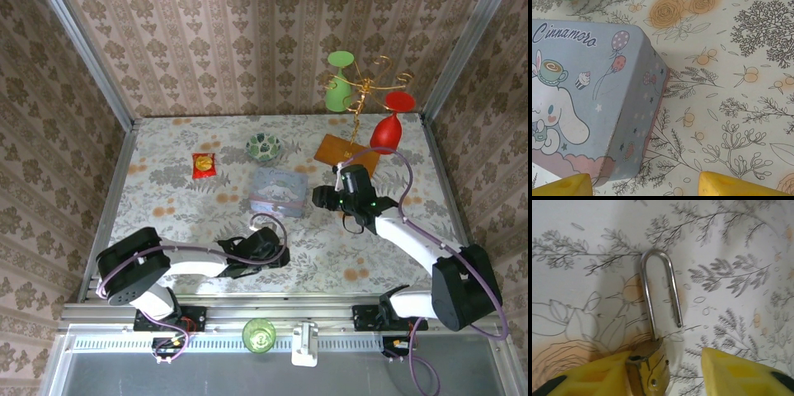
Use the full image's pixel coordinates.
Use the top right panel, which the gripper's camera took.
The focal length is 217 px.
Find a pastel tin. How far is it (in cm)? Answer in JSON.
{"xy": [569, 90], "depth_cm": 17.9}
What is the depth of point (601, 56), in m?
0.17
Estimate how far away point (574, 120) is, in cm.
17.0
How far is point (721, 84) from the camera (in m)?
0.20
